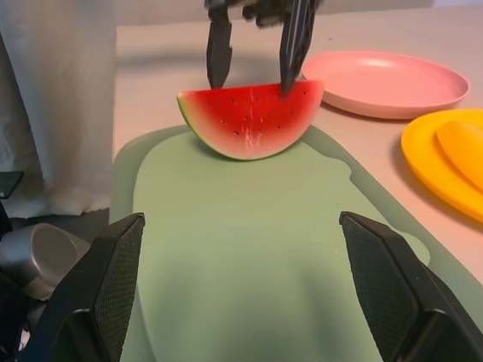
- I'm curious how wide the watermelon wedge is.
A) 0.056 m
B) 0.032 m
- A
